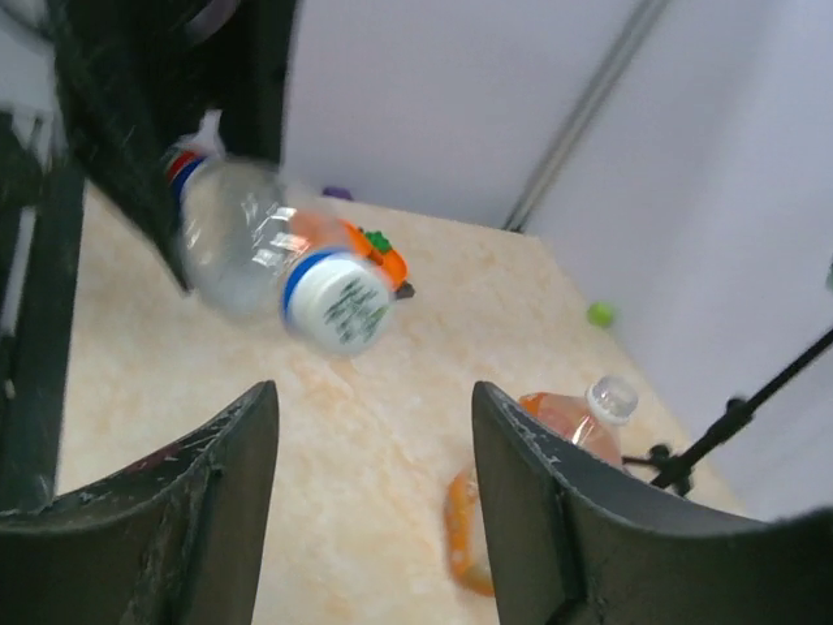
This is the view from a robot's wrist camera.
Measure the width of the white cap seen at (340, 296) from the image. (Unit: mm)

32 mm

the depth at the white cap seen at (340, 296), in mm?

161 mm

Let me know the depth of the bottle seen at (271, 259). (Unit: mm)

179 mm

